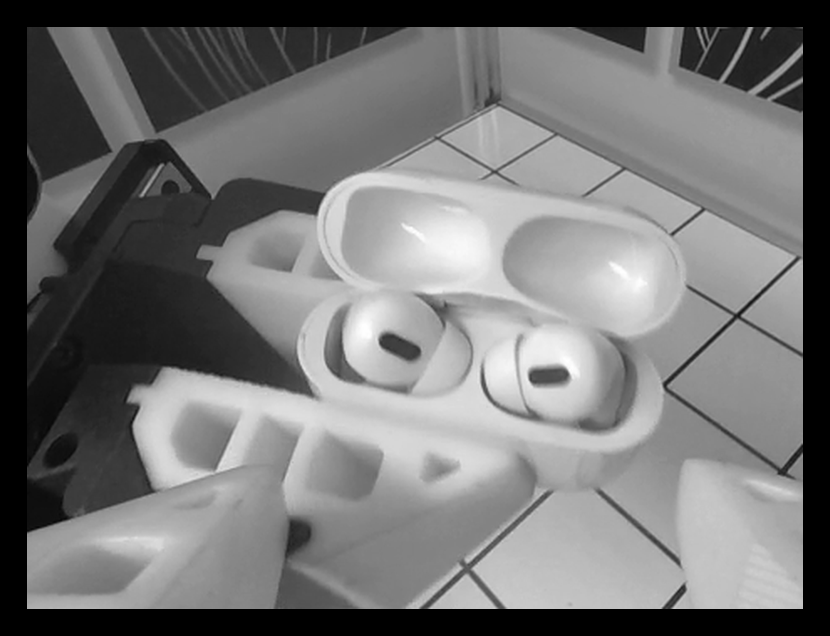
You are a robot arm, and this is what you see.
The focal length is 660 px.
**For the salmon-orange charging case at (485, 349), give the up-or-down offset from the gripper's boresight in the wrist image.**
Up: 0.4 inches.

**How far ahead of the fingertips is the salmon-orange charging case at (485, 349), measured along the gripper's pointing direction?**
~0.9 inches.

